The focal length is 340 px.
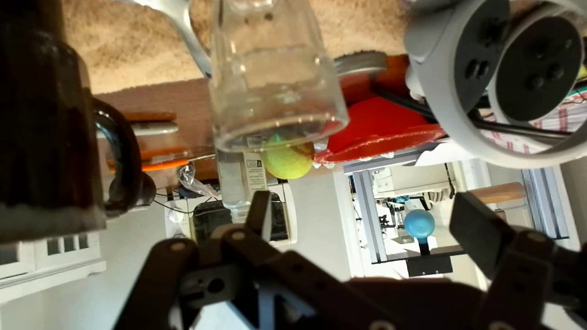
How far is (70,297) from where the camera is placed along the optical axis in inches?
83.71

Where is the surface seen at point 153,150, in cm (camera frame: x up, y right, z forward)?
(2.0, -17.5, 41.6)

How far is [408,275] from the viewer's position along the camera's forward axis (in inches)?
30.90

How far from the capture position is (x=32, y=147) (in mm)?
85

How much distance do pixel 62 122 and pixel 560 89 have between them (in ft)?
0.895

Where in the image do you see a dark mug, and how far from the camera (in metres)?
(46, 138), 0.088 metres

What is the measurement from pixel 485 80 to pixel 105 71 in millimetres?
208

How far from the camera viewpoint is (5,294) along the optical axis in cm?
148.4

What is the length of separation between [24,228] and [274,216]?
0.939m

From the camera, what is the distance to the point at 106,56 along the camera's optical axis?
16.2 cm

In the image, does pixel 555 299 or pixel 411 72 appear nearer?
pixel 555 299

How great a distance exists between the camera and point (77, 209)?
9.3 centimetres

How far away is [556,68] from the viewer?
21.3 centimetres

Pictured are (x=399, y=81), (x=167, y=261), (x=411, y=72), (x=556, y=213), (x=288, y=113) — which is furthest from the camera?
(x=556, y=213)

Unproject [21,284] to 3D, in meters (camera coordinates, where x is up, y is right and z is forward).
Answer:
(-0.553, -1.277, 1.568)

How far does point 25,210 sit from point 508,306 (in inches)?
4.48

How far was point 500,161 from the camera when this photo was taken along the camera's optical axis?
0.537 ft

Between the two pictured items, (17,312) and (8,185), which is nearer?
(8,185)

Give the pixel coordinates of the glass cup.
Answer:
(279, 82)
